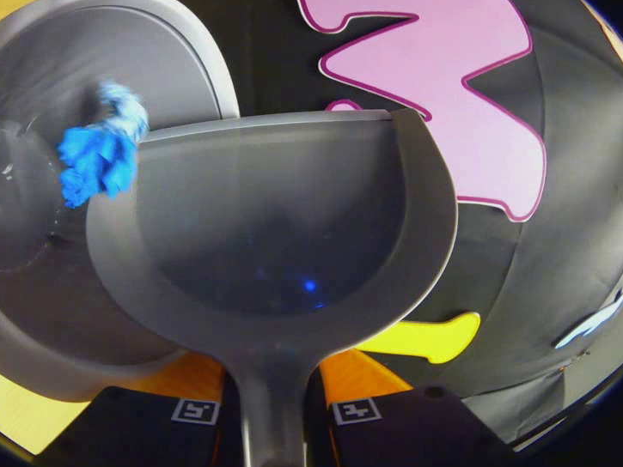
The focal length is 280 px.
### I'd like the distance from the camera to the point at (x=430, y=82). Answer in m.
Estimated at 0.242 m.

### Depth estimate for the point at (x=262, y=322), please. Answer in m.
0.137 m from the camera.

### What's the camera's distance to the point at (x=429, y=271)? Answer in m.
About 0.120 m.

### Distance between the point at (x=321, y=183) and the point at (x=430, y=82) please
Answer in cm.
Around 21.9 cm.

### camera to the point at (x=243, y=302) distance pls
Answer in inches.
It's 5.6 in away.

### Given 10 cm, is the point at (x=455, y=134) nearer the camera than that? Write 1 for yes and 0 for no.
0

